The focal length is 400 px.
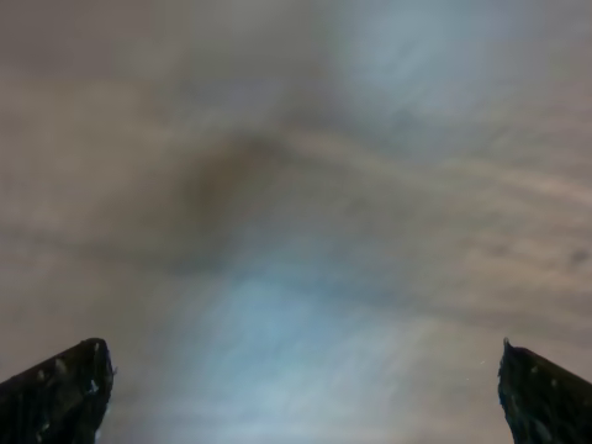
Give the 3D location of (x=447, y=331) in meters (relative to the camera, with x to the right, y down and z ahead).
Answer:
(0.081, 0.058, 0.210)

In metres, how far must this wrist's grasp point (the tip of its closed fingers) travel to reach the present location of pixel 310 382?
0.142

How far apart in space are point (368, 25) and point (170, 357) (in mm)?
196

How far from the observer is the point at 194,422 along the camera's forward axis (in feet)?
0.784

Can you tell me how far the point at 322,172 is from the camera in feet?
0.619

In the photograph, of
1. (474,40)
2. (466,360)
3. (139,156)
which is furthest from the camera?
(466,360)

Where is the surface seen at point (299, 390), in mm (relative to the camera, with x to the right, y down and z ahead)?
(2, 96, 227)

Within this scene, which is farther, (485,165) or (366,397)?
(366,397)

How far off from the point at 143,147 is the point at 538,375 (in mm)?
178

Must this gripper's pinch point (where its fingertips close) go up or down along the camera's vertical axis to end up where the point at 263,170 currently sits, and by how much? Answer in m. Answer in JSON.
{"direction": "up", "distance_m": 0.058}

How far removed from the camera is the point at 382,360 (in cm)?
21.8

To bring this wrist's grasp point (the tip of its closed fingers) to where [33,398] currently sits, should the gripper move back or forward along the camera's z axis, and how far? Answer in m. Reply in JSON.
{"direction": "back", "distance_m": 0.024}

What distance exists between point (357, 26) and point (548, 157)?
0.105 metres

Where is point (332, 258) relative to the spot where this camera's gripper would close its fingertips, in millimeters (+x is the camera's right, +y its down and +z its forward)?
(16, -16, 106)

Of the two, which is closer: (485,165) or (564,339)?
(485,165)

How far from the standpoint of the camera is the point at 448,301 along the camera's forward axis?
0.671 feet

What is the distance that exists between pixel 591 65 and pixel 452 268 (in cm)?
10.8

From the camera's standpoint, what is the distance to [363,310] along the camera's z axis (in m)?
0.209

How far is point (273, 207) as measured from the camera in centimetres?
19.6

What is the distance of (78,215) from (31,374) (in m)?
0.146

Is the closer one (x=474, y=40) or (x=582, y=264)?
(x=474, y=40)

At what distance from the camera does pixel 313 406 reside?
0.230 metres

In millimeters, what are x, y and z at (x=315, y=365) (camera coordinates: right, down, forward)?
(11, 80, 222)

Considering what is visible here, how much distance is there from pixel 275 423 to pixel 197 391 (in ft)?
0.162

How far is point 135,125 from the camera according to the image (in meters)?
0.188

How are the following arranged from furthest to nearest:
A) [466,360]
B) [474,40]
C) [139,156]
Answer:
[466,360] → [139,156] → [474,40]

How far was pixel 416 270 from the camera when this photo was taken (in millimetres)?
201
